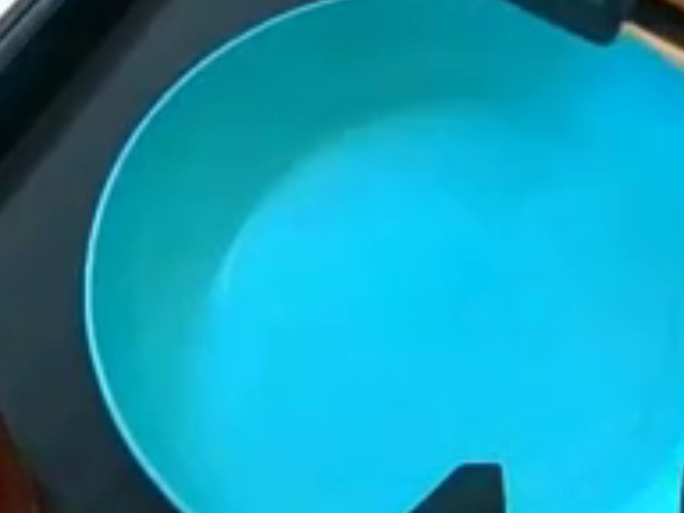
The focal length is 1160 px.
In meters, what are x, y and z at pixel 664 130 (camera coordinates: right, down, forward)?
(0.129, -0.050, 0.450)

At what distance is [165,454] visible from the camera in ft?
1.27

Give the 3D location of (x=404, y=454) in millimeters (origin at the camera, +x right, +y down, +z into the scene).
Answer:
(23, 70, 406)

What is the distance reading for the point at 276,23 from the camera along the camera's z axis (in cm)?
46.1

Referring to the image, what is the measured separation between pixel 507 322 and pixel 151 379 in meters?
0.13

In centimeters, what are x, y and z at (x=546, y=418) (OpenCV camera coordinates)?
(7.5, 5.9, 41.1)

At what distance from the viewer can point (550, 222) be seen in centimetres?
45.3

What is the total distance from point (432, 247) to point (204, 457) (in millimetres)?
120

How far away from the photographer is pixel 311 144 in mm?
470

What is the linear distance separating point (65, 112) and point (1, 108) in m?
0.03

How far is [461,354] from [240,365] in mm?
81

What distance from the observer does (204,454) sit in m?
0.40

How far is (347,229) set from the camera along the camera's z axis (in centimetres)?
45.4

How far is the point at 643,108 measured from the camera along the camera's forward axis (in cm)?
45.3

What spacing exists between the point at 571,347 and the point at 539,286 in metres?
0.03

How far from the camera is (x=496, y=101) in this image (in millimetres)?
474

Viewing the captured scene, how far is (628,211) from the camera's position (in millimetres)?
451
